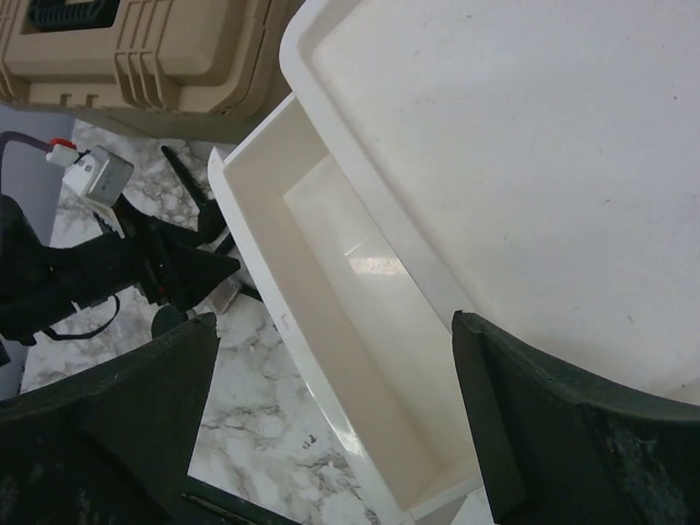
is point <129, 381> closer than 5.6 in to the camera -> yes
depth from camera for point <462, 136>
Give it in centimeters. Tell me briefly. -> The distance from the camera to point <462, 136> is 20.2 cm.
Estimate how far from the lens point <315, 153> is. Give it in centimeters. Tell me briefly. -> Point <315, 153> sits 32.0 cm from the camera.
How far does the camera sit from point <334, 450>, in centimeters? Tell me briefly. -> Along the camera's viewing axis, point <334, 450> is 46.8 cm out.
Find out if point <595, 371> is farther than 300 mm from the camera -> no
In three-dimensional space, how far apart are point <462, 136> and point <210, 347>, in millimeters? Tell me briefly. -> distance from point <462, 136> to point <210, 347> is roughly 145 mm
